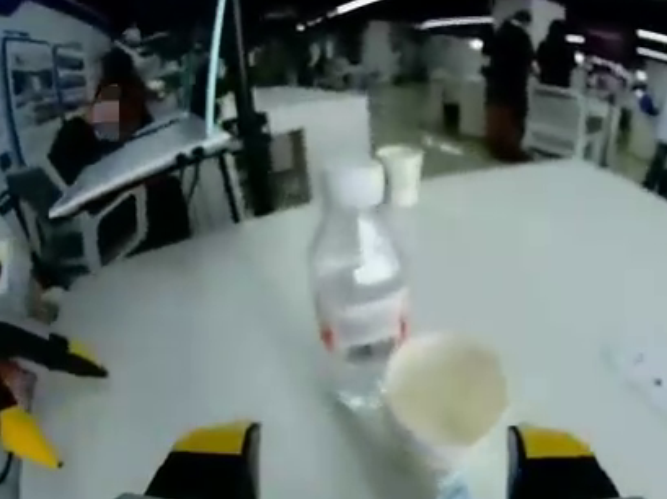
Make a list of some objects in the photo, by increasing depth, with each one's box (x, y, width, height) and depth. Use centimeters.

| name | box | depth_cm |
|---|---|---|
| white paper cup | [385, 334, 122, 142] | 17.3 |
| clear plastic bottle | [310, 161, 98, 248] | 17.5 |
| white paper cup | [375, 145, 49, 62] | 49.0 |
| flat monitor | [579, 26, 57, 38] | 199.5 |
| white chair | [522, 85, 72, 73] | 209.4 |

